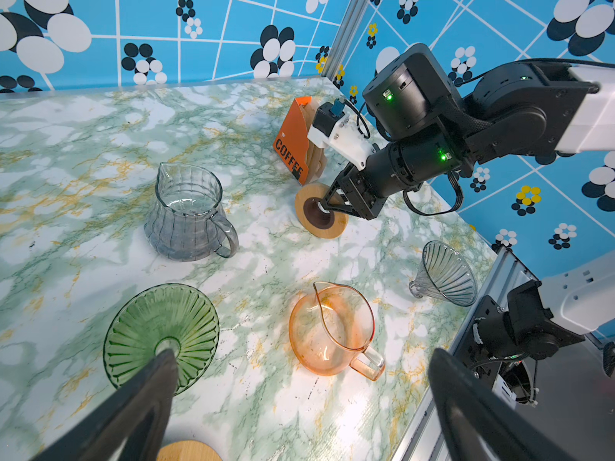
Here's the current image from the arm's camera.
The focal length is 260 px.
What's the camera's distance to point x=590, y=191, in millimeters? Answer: 561mm
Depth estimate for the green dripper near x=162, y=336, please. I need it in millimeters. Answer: 301mm
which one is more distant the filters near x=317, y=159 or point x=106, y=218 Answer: the filters near x=317, y=159
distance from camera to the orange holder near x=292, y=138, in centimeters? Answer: 50.2cm
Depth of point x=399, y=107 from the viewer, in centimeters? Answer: 25.2cm
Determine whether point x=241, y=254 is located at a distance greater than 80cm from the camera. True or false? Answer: false
